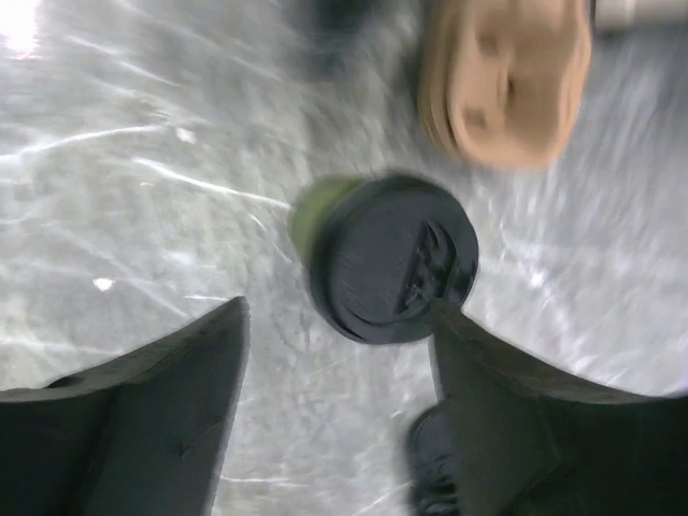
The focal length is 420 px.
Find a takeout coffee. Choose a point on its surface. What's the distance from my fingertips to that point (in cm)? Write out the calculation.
Where the fingertips would meet: pixel (337, 308), depth ≈ 14.9 cm
Takeout coffee: pixel (389, 258), depth ≈ 20.0 cm
Ahead = object depth − fingertip depth = 20.0 − 14.9 = 5.1 cm
Right of the fingertips ≈ 2.3 cm
Down from the fingertips ≈ -1.7 cm
Straight-line distance = √(ahead² + right² + down²) = √(5.1² + 2.3² + (-1.7)²) = 5.8 cm
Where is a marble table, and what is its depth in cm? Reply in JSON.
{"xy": [129, 194], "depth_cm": 25.6}
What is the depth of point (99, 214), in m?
0.253
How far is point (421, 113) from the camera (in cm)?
26.7
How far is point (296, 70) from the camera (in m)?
0.271
